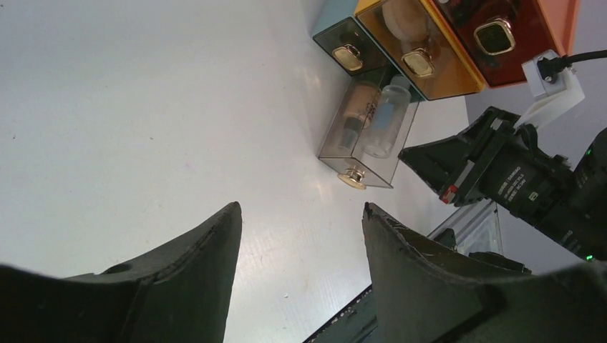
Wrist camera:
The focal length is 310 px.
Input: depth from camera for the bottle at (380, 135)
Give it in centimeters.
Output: 37.5 cm
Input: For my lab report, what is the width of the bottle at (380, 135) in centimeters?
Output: 3.6 cm
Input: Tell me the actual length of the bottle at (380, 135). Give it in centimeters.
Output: 10.1 cm
